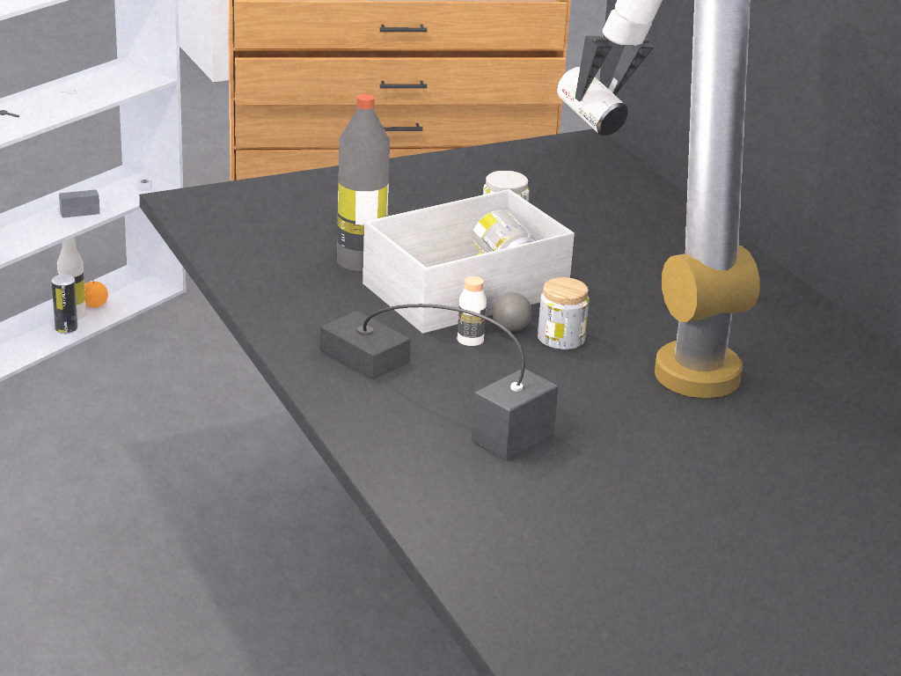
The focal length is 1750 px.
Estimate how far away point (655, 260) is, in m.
3.19
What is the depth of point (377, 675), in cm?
309.7
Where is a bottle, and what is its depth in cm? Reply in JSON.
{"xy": [476, 303], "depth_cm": 284.5}
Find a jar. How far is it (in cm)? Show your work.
Position in the image: (563, 313)
Opposite edges: (559, 350), (567, 277)
Span in the image = sqrt((567 - 559)**2 + (350 - 277)**2) = 73 px
True span ~ 12.0 cm
Depth = focal length * true span / span in the image = 1750 * 12.0 / 73 = 287.7 cm
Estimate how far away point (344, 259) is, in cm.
309.5
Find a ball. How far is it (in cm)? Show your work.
Position in the image: (512, 311)
Opposite edges: (496, 299), (529, 322)
Span in the image = sqrt((529 - 496)**2 + (322 - 299)**2) = 40 px
True span ~ 6.6 cm
Depth = focal length * true span / span in the image = 1750 * 6.6 / 40 = 288.8 cm
